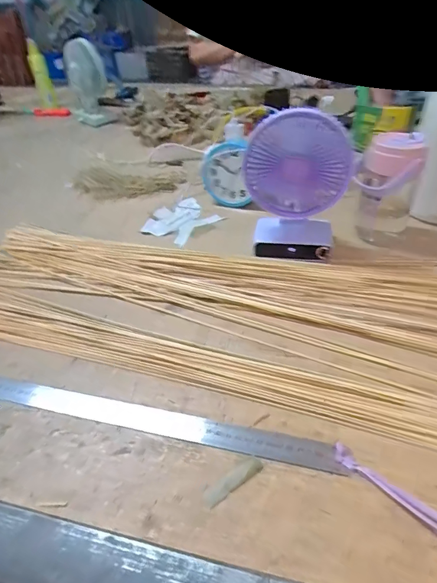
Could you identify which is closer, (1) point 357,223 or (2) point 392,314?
(2) point 392,314

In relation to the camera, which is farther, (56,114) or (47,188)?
(56,114)

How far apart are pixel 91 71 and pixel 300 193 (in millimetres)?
975

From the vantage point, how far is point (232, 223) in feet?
2.417

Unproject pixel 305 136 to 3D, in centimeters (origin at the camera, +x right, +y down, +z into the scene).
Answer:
(11.9, -21.1, 53.5)

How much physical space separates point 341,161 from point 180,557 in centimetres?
50.2

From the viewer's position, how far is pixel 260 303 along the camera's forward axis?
55.2 cm

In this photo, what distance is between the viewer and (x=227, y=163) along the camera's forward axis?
744mm

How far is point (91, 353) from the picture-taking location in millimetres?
500

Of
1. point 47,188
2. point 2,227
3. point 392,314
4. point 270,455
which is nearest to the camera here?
point 270,455

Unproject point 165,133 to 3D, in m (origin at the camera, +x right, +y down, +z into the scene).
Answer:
(-0.150, -0.441, 1.094)

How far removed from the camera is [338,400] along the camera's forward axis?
1.441 ft

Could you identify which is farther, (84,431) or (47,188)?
(47,188)

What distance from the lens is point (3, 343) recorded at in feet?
1.696

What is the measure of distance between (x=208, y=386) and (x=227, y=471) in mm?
102

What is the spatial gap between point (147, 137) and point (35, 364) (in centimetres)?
76.6

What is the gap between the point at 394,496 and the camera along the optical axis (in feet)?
1.136

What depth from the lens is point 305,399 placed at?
44.2cm

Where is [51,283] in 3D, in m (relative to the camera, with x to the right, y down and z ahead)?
(-0.257, -0.012, 0.602)

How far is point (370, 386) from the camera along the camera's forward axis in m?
0.451

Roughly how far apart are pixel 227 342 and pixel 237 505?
0.654 feet

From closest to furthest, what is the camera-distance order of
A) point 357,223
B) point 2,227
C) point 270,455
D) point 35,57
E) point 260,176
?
1. point 270,455
2. point 260,176
3. point 357,223
4. point 2,227
5. point 35,57

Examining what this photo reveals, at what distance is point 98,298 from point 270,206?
29.0cm
